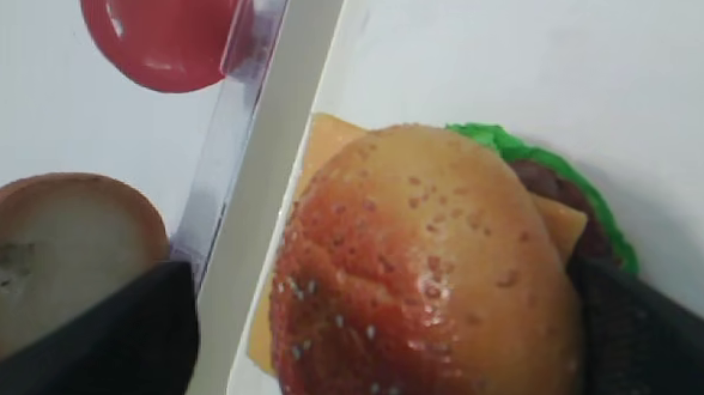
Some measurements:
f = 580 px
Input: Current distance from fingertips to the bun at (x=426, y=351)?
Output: about 27 millimetres
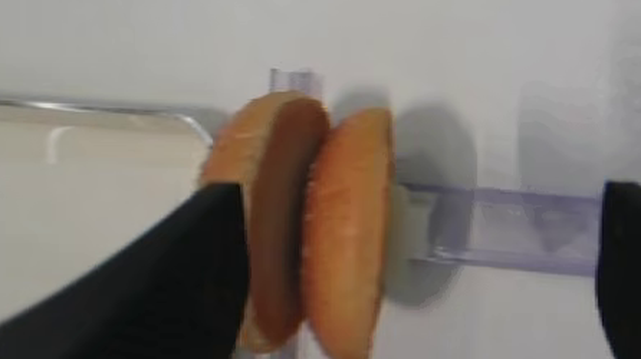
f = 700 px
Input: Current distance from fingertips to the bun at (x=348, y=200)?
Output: about 108 millimetres
